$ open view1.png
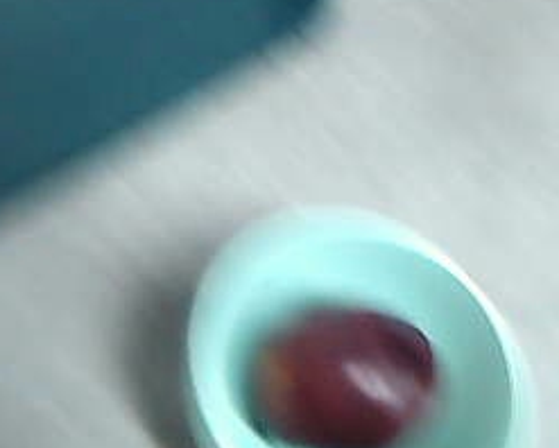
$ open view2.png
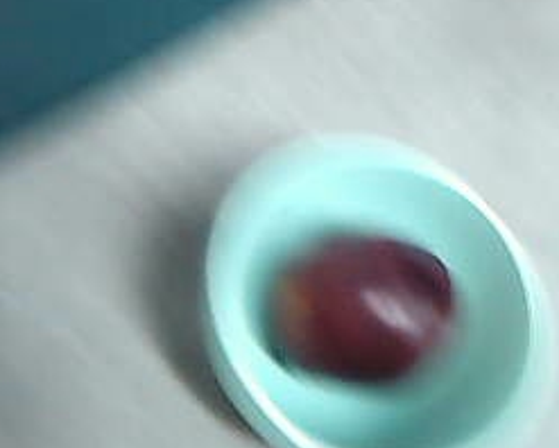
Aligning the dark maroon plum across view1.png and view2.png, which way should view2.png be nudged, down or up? down
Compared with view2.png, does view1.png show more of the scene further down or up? up
